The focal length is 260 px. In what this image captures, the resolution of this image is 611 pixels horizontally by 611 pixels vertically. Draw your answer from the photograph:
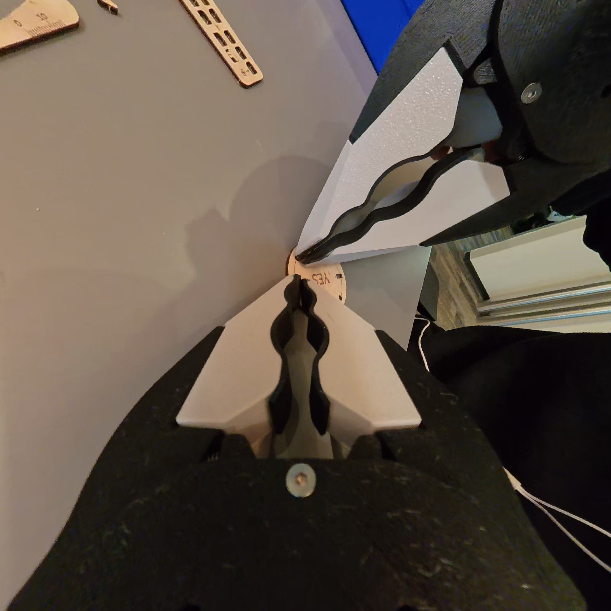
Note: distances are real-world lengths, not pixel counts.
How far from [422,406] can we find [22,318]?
4.76 inches

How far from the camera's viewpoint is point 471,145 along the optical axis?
12.0cm

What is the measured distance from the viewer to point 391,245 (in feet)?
0.429

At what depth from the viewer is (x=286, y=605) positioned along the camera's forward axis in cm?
3.7

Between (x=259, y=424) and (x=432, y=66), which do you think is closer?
(x=259, y=424)

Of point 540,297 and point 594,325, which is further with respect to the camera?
point 540,297

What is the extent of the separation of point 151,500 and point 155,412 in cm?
2.4

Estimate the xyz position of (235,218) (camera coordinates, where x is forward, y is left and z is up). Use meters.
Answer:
(0.138, 0.037, 0.047)

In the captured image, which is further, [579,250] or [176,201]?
[579,250]

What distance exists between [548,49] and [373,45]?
0.305 m

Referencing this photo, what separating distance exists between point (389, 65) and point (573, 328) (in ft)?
9.825

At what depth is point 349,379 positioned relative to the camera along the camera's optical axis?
7.6 cm

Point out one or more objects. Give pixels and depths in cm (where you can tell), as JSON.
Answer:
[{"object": "grey table", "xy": [132, 198], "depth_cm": 10.6}, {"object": "slotted strip", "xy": [221, 39], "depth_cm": 15.3}, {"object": "round wooden disc", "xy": [325, 281]}]

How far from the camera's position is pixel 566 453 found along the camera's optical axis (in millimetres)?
162

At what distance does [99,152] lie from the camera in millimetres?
101

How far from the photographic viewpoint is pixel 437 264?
226.8cm

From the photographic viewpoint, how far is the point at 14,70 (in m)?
0.089

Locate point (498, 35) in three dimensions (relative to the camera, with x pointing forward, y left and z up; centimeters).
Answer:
(8.2, -6.2, 8.7)
